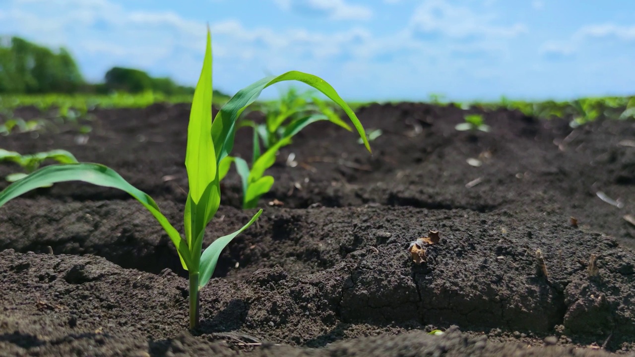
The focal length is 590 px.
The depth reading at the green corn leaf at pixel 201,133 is 31.1 centimeters.
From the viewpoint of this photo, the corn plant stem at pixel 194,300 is 33.2 centimeters away.
